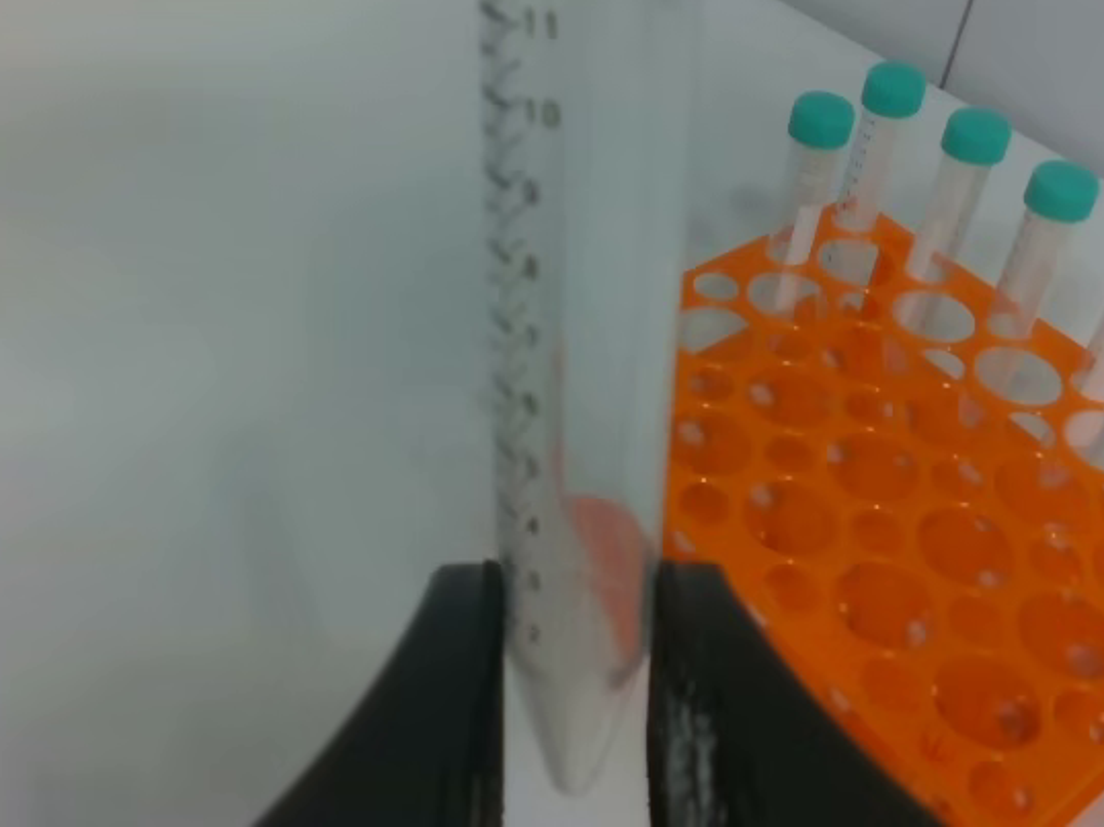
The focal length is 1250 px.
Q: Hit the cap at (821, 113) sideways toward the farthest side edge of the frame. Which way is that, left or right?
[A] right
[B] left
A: [B]
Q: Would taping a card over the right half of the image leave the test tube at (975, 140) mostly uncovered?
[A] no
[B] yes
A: [A]
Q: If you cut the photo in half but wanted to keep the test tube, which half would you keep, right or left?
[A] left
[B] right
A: [B]
